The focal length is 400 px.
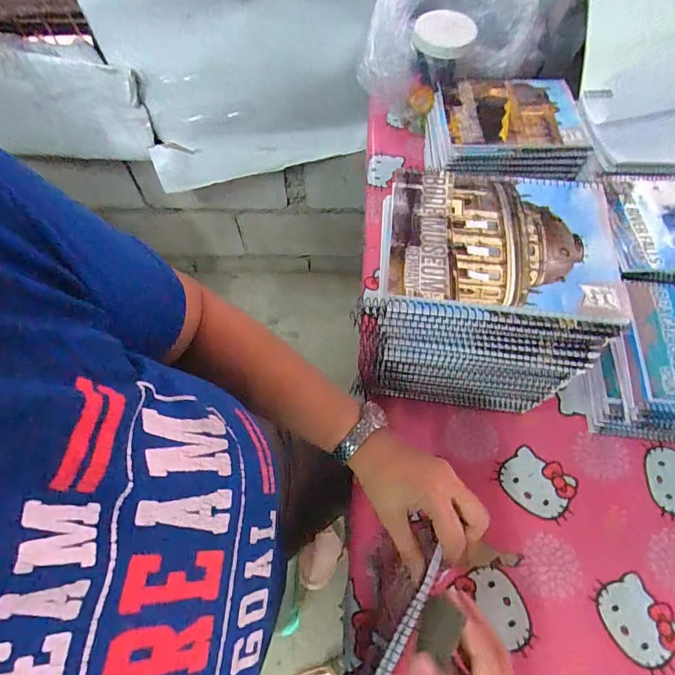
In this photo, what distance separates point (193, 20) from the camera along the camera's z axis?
0.751 meters

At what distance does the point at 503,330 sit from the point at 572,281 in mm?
70

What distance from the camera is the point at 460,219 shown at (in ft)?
1.213

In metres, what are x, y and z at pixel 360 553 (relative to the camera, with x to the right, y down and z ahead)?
(0.026, 0.242, 0.453)

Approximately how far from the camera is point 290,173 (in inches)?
41.43

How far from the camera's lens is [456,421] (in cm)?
51.0

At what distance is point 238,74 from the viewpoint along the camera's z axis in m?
0.873

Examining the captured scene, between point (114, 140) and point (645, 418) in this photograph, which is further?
point (114, 140)

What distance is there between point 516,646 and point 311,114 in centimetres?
109.3

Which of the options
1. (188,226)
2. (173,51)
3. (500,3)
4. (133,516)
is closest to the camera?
(133,516)

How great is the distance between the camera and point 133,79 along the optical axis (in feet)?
2.600

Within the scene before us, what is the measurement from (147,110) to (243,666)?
3.201ft

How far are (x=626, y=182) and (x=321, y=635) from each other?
115.9cm

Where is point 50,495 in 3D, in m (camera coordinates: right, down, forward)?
(-0.110, 0.060, 0.155)

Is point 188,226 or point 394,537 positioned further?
point 188,226

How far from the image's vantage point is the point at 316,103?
99.8 centimetres

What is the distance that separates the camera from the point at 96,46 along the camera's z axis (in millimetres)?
767

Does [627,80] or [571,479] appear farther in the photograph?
[627,80]

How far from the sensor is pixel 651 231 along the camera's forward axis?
50.3 cm

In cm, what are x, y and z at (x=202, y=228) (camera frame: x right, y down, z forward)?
(-40.1, -32.5, 120.2)

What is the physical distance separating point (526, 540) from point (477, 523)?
18.1 centimetres

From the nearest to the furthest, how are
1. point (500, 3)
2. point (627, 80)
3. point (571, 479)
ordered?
point (571, 479), point (627, 80), point (500, 3)

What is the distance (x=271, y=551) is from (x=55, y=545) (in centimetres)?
12.6
